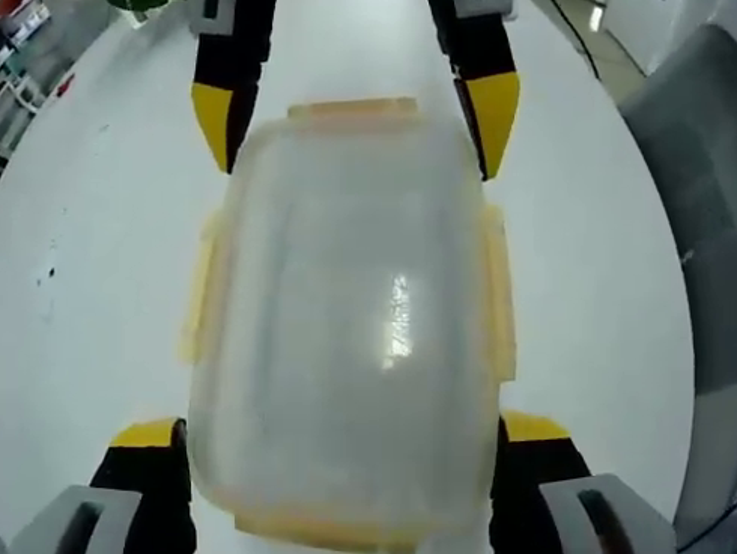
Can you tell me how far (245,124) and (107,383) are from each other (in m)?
0.214

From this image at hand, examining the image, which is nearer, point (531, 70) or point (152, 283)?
point (152, 283)

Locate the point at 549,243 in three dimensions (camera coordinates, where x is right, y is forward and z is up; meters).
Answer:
(0.118, 0.182, 0.021)

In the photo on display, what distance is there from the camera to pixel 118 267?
8.05 inches

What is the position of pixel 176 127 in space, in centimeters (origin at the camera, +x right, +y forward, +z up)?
(-18.8, 25.1, 15.1)

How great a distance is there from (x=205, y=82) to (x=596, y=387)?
26.1 cm

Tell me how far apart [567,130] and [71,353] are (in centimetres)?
47.2

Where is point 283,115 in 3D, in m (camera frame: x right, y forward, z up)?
(-0.069, 0.236, 0.136)

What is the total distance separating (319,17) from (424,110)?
0.230 metres

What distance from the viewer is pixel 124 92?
1.005 feet

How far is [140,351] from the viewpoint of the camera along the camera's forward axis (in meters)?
0.180

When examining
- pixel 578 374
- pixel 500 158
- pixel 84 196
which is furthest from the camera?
pixel 84 196

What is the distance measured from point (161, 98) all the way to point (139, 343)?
0.290 meters

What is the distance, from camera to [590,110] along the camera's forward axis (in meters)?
0.217

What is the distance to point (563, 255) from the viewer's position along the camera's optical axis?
0.178 metres

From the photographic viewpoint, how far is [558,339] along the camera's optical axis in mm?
163

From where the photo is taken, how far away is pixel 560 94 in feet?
0.739

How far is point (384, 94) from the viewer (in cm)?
23.3

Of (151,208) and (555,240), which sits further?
(151,208)

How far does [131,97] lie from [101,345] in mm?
344

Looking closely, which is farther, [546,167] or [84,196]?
[84,196]

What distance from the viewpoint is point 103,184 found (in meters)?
0.242

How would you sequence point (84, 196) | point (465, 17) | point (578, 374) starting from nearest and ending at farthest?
point (465, 17)
point (578, 374)
point (84, 196)
